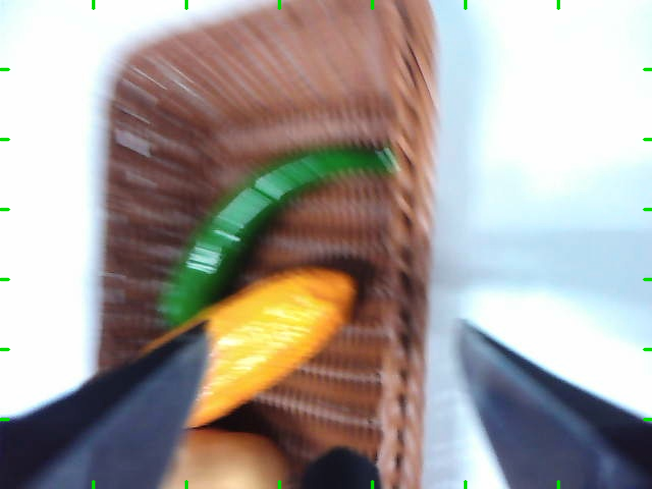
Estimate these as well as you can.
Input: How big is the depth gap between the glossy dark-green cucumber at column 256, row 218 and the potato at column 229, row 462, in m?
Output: 0.180
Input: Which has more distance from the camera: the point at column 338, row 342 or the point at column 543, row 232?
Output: point at column 338, row 342
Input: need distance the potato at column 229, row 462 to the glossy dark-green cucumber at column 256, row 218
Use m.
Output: 0.186
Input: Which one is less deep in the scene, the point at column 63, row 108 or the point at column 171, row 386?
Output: point at column 171, row 386
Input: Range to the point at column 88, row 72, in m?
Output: 0.385
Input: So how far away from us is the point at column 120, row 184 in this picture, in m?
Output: 0.258
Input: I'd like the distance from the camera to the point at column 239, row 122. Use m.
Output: 0.272
